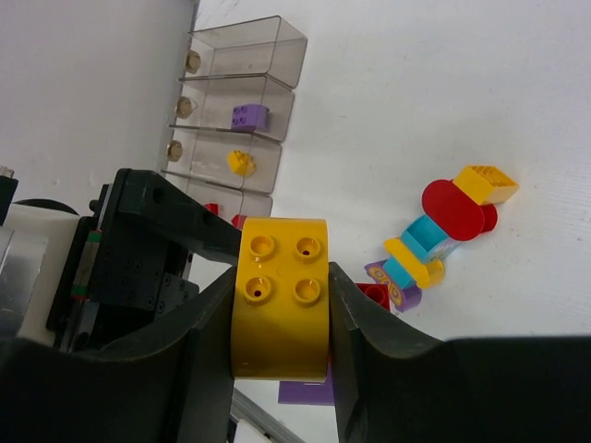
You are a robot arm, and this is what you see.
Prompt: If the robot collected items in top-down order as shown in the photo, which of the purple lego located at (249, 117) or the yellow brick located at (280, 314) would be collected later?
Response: the yellow brick

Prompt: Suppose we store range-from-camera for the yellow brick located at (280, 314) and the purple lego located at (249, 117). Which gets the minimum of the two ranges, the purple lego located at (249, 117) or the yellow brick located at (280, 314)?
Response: the yellow brick

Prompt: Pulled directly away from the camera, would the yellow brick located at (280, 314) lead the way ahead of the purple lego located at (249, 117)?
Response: no

